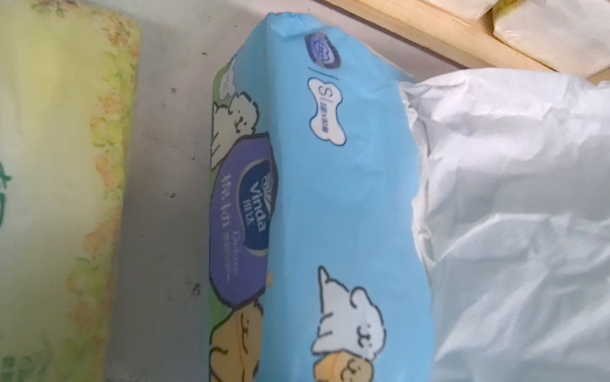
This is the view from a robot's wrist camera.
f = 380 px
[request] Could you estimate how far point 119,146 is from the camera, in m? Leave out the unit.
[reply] 0.110
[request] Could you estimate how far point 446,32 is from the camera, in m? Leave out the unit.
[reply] 0.223
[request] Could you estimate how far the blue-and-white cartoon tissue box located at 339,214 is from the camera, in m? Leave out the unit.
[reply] 0.100
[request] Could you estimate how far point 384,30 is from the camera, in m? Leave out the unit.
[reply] 0.234
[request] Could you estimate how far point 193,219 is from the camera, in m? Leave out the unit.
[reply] 0.157
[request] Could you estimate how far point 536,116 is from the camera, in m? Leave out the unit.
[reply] 0.141
